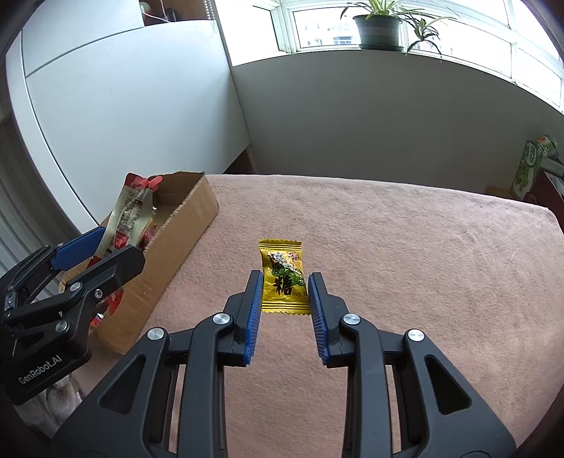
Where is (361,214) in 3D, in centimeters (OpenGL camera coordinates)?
(9.7, 1.0, -25.7)

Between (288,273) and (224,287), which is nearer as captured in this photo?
(288,273)

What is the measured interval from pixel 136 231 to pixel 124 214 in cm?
1.7

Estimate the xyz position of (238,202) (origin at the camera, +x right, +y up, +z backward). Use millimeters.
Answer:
(-67, 30, -319)

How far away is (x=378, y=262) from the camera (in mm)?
207

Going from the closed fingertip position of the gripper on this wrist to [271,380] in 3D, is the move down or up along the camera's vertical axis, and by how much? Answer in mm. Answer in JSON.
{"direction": "down", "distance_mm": 92}

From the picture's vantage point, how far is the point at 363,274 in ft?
0.661

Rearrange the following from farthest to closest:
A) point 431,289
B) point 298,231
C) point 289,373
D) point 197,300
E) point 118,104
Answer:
point 118,104 > point 298,231 > point 197,300 > point 431,289 > point 289,373

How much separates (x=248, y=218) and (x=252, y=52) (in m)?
0.796

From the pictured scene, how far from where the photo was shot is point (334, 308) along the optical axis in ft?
0.280

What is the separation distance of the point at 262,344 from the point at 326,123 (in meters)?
0.675

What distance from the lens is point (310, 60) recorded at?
0.520m

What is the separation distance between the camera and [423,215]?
0.235 m

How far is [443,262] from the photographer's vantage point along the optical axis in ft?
0.604

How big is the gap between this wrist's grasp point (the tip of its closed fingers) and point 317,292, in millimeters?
36

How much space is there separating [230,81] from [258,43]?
0.982 ft

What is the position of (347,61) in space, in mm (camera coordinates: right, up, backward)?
(188, 473, -487)

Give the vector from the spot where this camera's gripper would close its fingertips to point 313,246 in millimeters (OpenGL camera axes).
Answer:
(32, 11, -109)

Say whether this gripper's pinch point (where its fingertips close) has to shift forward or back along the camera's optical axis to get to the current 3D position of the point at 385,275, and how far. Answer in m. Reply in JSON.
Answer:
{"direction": "forward", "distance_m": 0.065}

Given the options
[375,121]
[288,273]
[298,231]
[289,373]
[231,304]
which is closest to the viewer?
[231,304]

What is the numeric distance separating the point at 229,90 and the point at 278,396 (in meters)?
0.793

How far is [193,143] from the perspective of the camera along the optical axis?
534 mm

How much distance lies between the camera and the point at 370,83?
51.2cm

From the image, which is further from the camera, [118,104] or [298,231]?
[118,104]

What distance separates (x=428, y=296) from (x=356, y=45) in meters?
0.711

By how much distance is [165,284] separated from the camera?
0.226m

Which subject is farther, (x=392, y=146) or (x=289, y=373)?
(x=392, y=146)
